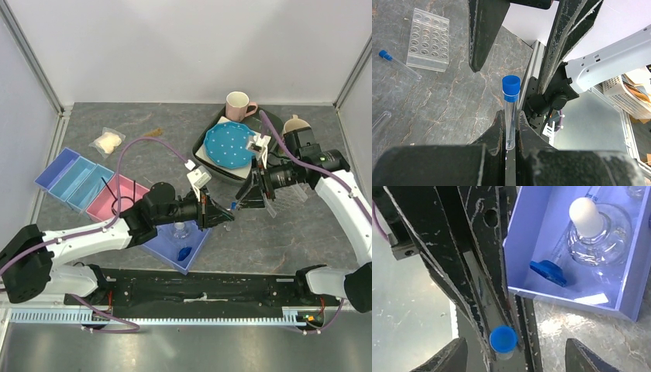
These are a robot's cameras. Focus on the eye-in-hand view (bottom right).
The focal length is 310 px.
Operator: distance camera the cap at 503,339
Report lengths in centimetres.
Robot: About 14.9 cm from the camera.
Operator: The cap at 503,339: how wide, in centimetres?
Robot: Something like 1.3 cm.
